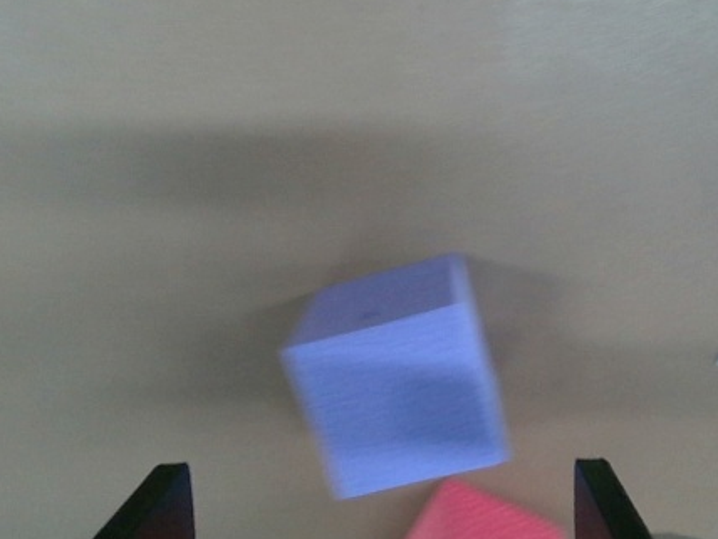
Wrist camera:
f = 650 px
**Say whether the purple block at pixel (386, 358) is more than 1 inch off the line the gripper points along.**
No

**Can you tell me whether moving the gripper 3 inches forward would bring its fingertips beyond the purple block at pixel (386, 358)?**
Yes

